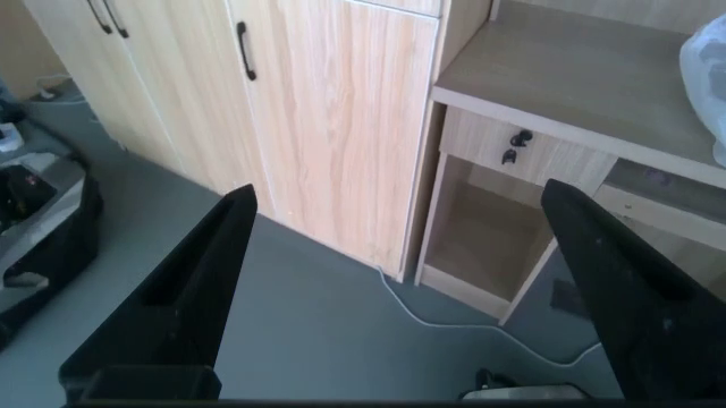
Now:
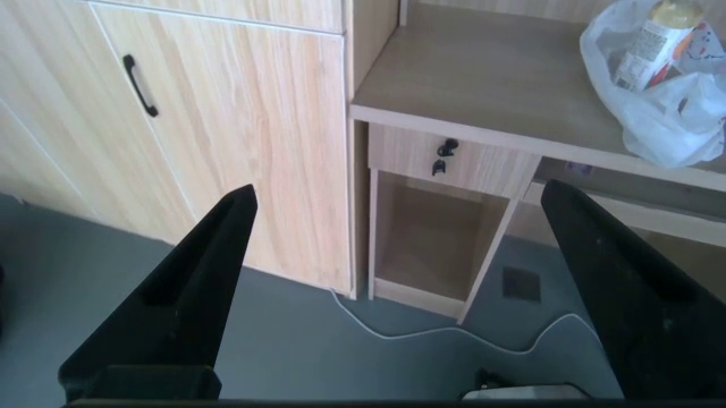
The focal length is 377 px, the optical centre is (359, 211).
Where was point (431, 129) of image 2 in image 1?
[508, 118]
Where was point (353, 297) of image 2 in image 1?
[399, 280]
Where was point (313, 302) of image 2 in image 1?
[361, 278]
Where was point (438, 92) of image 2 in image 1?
[520, 84]
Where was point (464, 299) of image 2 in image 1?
[510, 300]
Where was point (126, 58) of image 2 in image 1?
[239, 24]
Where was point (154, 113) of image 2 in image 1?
[253, 77]
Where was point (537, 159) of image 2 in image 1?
[612, 160]
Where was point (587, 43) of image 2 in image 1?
[688, 53]
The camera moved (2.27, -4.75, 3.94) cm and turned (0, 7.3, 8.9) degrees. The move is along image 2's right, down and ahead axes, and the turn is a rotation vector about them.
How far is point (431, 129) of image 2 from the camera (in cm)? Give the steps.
In image 1: (508, 118)
Lens distortion: small
Without the rotation = (508, 118) rotated by (0, -7.3, -8.9) degrees = (440, 104)
Disparity in y = 104 - 129 = -25 px
Pixels from centre = 104 - 211 = -107 px
Depth = (focal length · move down - pixels from centre · move ahead) / disparity = (377 · (-4.75) - (-107) · 3.94) / (-25) = (-1790.75 - (-421.58)) / (-25) = -1369.17 / (-25) = 54.8 cm
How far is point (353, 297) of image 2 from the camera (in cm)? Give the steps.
In image 1: (399, 280)
Lens distortion: small
Without the rotation = (399, 280) rotated by (0, -7.3, -8.9) degrees = (361, 276)
Disparity in y = 276 - 297 = -21 px
Pixels from centre = 276 - 211 = 65 px
Depth = (focal length · move down - pixels from centre · move ahead) / disparity = (377 · (-4.75) - 65 · 3.94) / (-21) = (-1790.75 - 256.1) / (-21) = -2046.85 / (-21) = 97.5 cm
